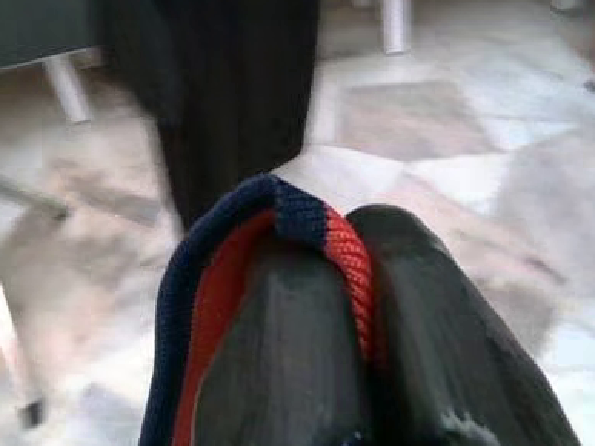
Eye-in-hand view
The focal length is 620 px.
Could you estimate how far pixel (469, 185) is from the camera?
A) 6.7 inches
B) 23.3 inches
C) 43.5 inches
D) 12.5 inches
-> C
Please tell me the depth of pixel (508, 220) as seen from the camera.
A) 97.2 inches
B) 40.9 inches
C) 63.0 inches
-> B
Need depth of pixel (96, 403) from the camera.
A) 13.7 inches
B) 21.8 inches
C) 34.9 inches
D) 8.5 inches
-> C
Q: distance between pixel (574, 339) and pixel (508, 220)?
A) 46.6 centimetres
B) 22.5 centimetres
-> B
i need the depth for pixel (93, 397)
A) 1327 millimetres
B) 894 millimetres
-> B
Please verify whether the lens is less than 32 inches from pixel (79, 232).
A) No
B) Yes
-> A
